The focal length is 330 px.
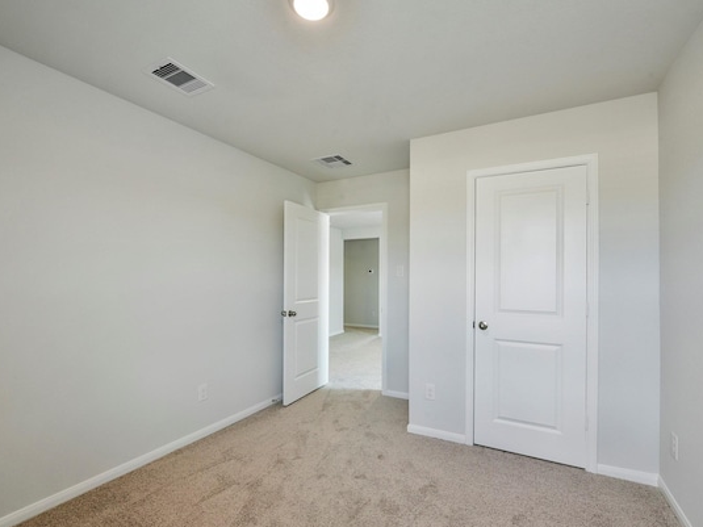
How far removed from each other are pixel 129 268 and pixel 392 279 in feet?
7.86

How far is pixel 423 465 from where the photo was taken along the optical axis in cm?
219

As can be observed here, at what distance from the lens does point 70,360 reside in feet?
6.43

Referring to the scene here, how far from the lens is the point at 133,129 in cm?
231

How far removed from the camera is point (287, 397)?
3.28 metres

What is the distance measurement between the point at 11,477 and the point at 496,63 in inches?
133

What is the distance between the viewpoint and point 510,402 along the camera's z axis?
237cm

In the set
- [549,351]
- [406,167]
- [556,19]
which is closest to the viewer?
[556,19]

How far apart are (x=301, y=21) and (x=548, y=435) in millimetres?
2916

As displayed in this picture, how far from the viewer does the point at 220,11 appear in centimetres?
150

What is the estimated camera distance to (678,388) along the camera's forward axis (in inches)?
65.7

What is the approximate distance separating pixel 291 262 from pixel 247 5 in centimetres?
223

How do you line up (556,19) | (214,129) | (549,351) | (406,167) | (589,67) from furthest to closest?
(406,167) → (214,129) → (549,351) → (589,67) → (556,19)

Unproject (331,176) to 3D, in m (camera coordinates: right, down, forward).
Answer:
(-0.22, -1.02, 3.90)

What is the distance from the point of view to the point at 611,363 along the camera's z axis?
2.05m

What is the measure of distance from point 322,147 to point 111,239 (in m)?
1.79

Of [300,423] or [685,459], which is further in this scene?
[300,423]

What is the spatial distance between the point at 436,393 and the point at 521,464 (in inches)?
28.3

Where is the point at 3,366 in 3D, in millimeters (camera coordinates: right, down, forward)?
(-1780, 528, 1725)

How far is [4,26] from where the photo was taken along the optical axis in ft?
5.32

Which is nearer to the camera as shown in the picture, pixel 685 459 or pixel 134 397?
pixel 685 459

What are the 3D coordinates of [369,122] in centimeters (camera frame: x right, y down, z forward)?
(15, -107, 252)

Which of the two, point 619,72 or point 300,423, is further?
point 300,423
